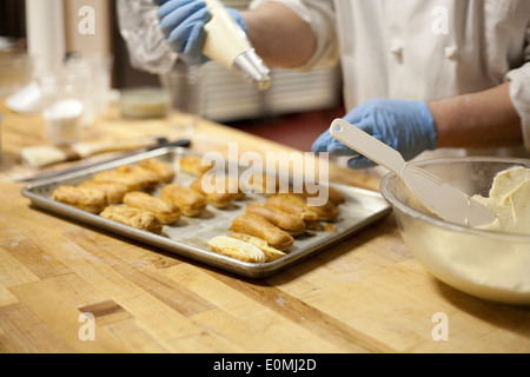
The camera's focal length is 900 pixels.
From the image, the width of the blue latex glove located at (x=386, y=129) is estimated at 9.9 cm.
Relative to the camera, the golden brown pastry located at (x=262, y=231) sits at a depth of 124.8 cm.
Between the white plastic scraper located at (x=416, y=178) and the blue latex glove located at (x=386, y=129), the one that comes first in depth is the white plastic scraper.
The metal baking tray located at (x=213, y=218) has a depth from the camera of 137.2 cm.
